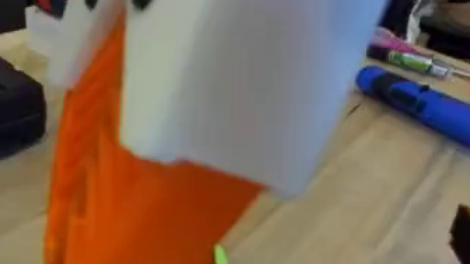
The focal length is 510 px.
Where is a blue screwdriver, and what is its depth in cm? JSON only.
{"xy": [459, 120], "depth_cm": 60.6}
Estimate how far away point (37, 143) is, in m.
0.486
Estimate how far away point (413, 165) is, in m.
0.570
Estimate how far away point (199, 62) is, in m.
0.087
